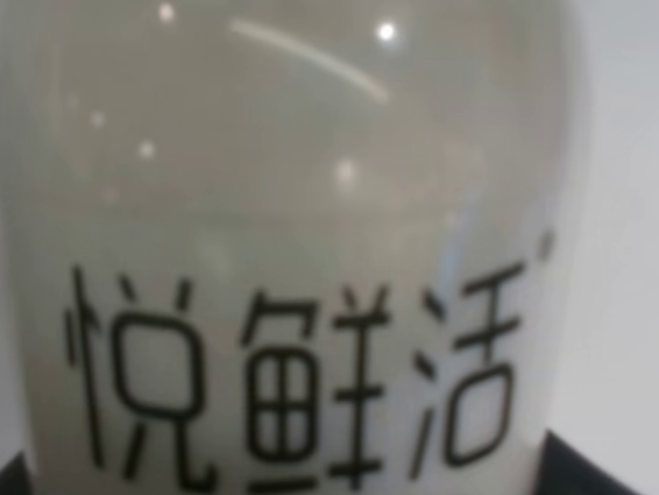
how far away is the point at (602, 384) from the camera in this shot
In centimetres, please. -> 26.6 cm
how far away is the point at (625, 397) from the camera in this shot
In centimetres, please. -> 26.6 cm
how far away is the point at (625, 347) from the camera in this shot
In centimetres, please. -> 26.8 cm
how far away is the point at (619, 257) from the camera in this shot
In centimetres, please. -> 27.1 cm
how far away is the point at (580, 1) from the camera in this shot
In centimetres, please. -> 28.0 cm
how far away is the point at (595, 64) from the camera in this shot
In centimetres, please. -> 27.7 cm
